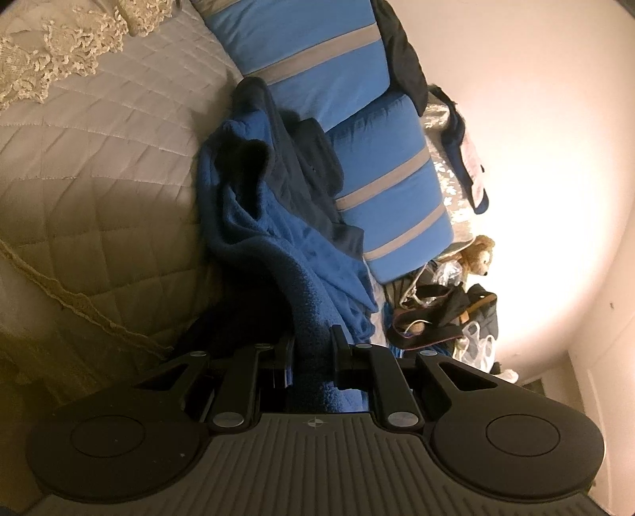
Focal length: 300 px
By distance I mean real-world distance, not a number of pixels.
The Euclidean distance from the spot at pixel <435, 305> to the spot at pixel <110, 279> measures 103.6 cm.
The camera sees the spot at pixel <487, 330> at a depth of 131.1 cm.
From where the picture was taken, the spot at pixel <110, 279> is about 17.1 cm away.
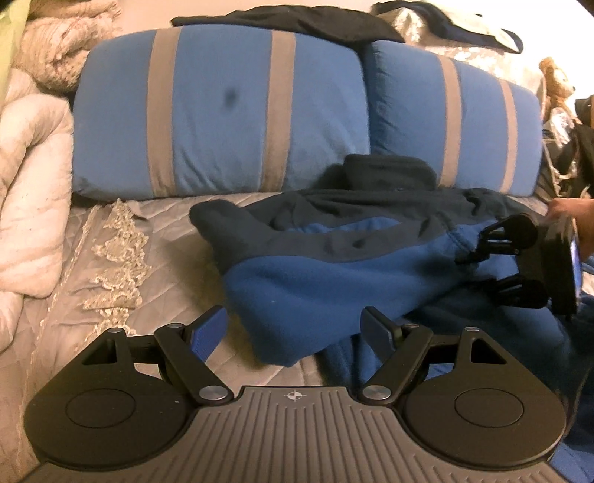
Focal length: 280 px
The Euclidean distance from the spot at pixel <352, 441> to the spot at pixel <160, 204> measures 48.6 cm.
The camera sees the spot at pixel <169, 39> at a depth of 32.8 cm.
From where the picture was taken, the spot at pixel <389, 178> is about 46.6 cm away.
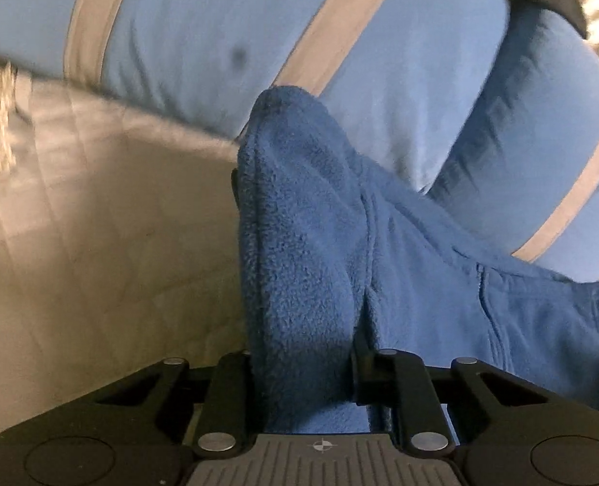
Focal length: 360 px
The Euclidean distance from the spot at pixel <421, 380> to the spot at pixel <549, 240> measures 49.8 cm.
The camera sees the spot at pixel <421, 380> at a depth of 8.1 cm.
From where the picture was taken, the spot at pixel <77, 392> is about 17.4 cm away.
